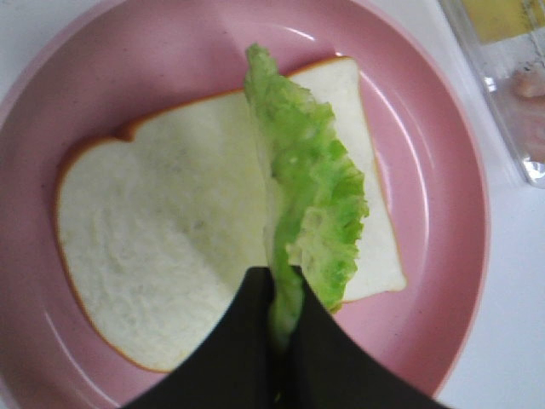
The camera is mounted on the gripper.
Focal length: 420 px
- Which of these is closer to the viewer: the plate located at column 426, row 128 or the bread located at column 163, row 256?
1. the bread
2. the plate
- 1
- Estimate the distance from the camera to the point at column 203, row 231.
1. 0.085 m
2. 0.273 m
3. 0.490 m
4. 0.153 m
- 4
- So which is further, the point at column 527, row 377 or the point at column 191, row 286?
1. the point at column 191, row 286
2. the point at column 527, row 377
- 2
